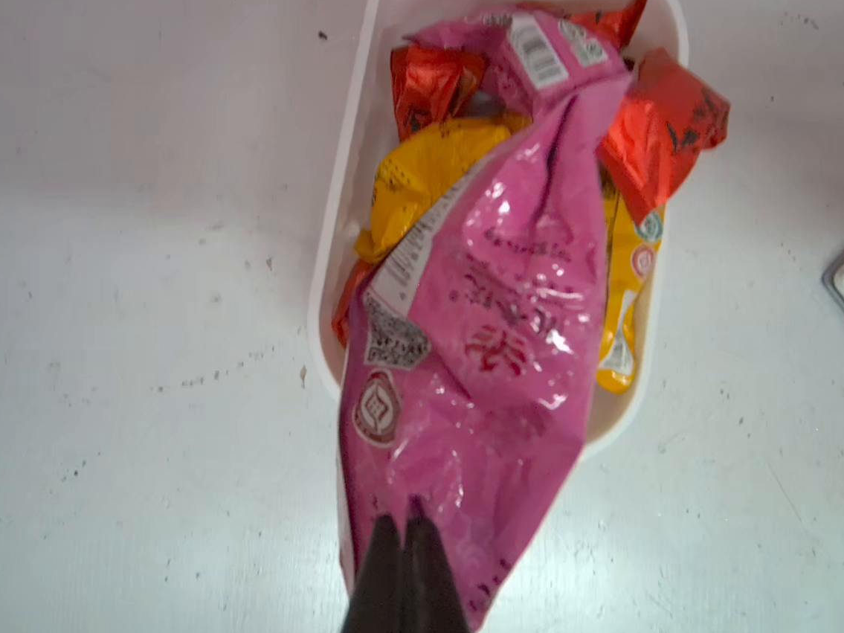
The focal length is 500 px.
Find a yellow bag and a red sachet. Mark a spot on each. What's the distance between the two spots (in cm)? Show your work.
Yellow bag: pixel (631, 239), depth ≈ 22.4 cm
Red sachet: pixel (671, 118), depth ≈ 20.4 cm
Difference across the image ≈ 4.6 cm
Depth difference = 22.4 − 20.4 = 2.0 cm
Distance = √(difference across the image² + depth difference²) = √(4.6² + 2.0²) = 5.0 cm
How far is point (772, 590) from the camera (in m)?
0.299
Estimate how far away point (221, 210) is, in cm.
28.4
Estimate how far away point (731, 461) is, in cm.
30.3
